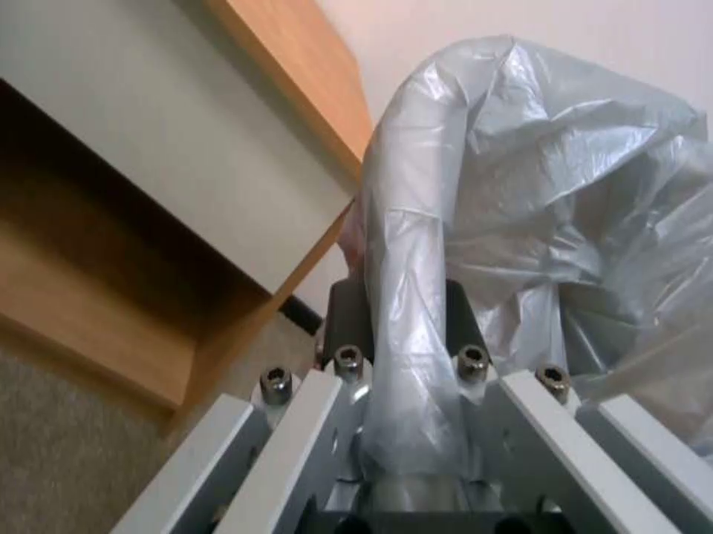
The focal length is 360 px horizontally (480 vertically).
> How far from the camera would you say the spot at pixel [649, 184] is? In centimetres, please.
About 13.8cm from the camera.
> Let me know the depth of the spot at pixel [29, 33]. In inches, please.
Estimated at 10.1in.
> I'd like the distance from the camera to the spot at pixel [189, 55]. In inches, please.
Approximately 10.8in.
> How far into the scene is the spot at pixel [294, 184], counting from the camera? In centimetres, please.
Roughly 33.6cm.
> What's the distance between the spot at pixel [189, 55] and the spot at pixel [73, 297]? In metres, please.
That's roughly 0.325m.
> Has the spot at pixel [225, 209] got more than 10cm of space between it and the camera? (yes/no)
Yes
